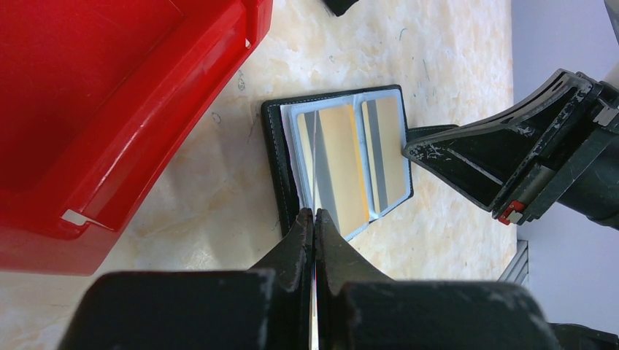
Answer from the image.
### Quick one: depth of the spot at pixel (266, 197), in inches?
7.1 inches

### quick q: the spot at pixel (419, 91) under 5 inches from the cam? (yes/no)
No

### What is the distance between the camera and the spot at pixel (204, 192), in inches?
6.1 inches

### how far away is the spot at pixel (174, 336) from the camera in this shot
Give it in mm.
29 millimeters

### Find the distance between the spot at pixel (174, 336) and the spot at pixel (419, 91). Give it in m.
0.324 meters

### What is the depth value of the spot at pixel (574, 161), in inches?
7.3 inches

